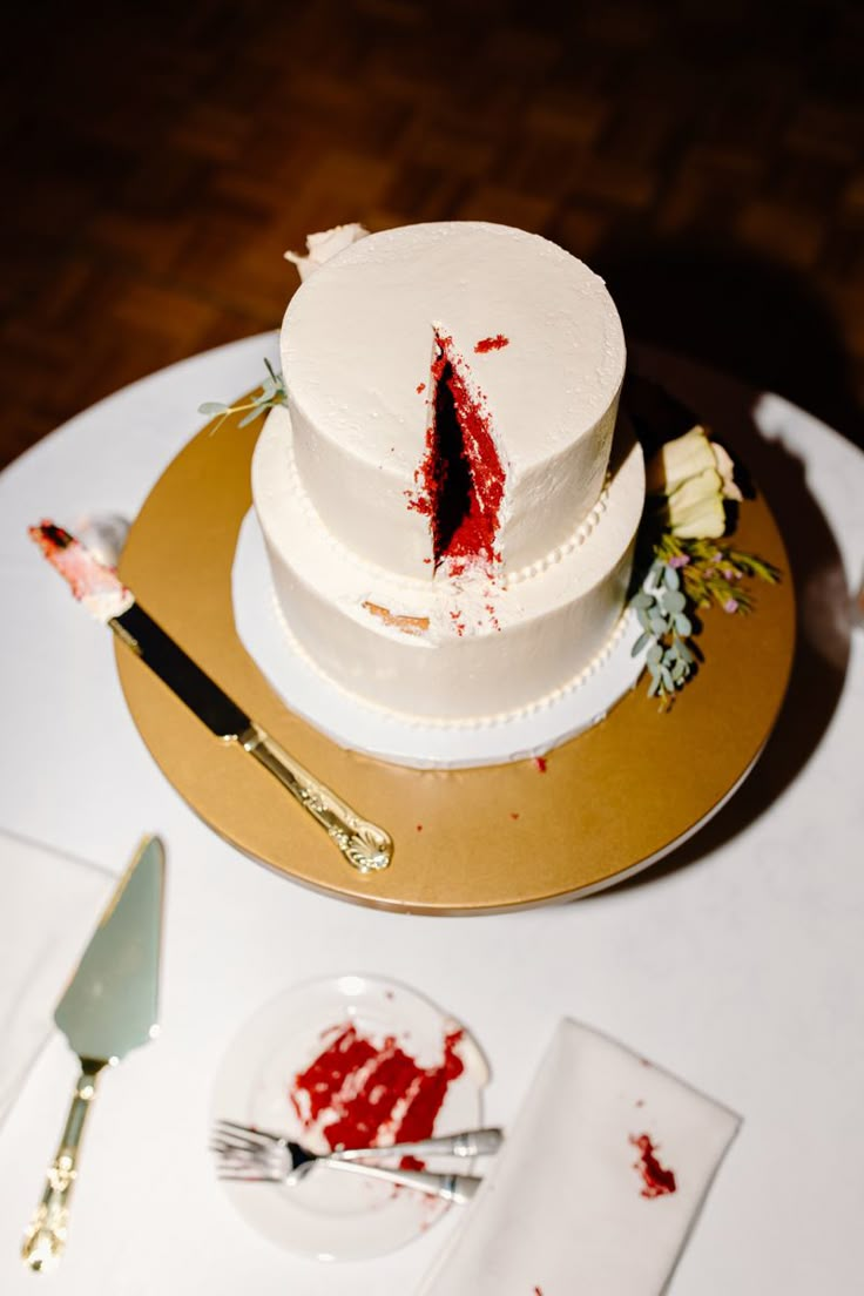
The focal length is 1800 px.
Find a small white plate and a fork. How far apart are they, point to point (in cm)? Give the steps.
Small white plate: at (271, 1107), depth ~ 104.1 cm
Fork: at (299, 1160), depth ~ 101.7 cm
Gap across the image ~ 3.0 cm
Depth gap = 104.1 - 101.7 = 2.4 cm
Straight-line distance = sqrt(gap across the image**2 + depth gap**2) = sqrt(3.0**2 + 2.4**2) = 3.8 cm
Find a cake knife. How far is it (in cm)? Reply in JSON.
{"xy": [208, 695], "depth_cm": 106.2}
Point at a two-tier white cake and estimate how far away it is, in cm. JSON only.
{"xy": [451, 471], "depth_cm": 94.1}
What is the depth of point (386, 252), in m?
0.98
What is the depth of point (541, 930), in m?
1.10
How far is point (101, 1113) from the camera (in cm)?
105.1
